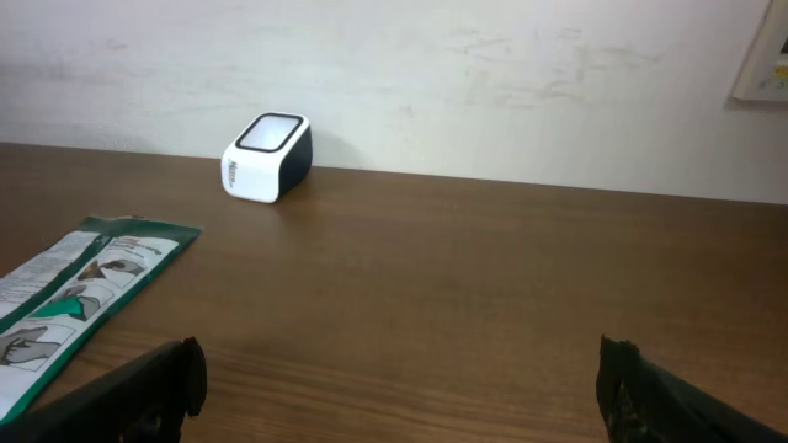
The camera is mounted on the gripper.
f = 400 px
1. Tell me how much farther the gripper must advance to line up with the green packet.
0.222 metres
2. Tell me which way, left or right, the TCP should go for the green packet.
left
